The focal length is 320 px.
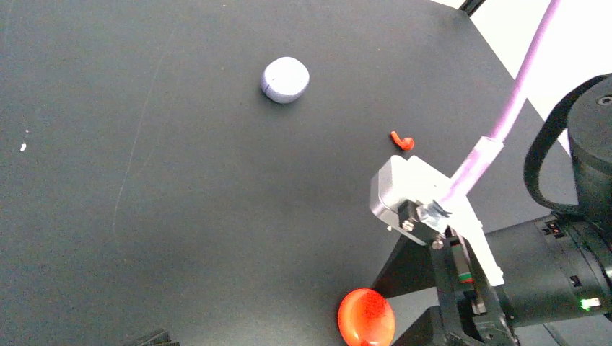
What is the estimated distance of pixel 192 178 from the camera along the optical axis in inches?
10.47

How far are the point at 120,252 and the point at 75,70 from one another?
0.17 m

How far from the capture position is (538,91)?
677mm

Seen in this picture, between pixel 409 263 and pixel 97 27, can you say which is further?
pixel 97 27

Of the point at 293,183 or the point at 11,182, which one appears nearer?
the point at 11,182

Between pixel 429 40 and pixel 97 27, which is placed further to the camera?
pixel 429 40

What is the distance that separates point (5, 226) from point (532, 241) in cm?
31.3

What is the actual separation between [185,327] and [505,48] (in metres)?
0.85

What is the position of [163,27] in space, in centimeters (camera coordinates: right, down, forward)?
(-15.6, -15.9, 33.5)

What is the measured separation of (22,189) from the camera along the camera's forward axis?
0.693ft

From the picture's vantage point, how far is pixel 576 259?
0.497 feet

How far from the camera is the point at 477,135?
50.2cm

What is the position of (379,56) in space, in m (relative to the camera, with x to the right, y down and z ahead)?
(0.113, -0.188, 0.494)

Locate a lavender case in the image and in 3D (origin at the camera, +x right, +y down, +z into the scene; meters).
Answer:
(285, 79), at (-0.025, -0.103, 0.339)

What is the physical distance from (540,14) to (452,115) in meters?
0.41

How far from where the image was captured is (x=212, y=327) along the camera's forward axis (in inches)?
8.62

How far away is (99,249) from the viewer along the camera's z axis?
21.3 cm

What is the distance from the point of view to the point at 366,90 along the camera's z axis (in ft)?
1.42
